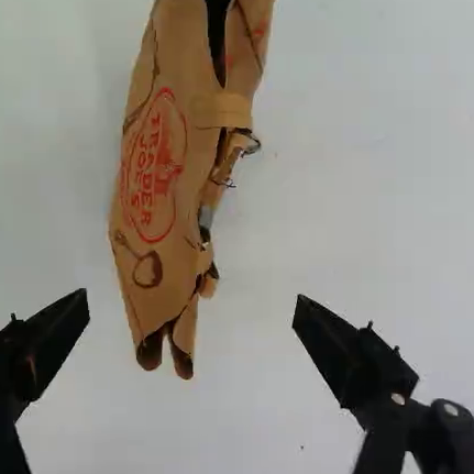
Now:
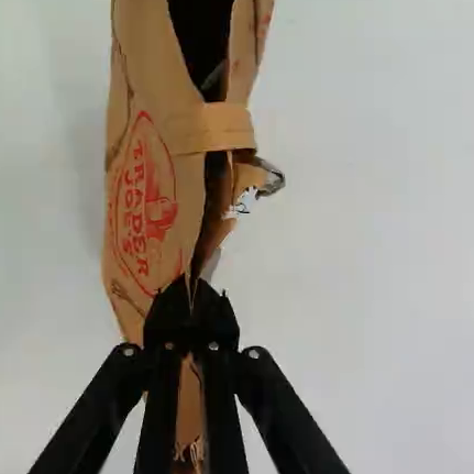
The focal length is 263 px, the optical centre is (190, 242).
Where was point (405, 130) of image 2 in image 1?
[431, 109]
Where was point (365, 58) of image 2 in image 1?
[391, 39]
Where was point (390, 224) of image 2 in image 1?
[414, 205]
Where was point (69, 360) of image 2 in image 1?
[105, 324]
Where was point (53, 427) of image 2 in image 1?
[89, 385]
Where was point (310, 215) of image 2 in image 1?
[332, 194]
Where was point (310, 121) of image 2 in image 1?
[334, 102]
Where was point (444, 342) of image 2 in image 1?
[468, 327]
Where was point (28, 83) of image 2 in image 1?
[75, 72]
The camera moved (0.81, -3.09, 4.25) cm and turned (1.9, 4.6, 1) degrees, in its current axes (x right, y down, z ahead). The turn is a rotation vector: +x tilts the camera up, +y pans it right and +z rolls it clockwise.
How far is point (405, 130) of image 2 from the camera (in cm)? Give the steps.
Match in image 1: (431, 109)
Lens distortion: too large to triangulate
Depth by eye ≈ 47.7 cm
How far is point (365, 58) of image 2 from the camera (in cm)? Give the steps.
Match in image 1: (391, 39)
Lens distortion: too large to triangulate
Depth by eye ≈ 42.9 cm
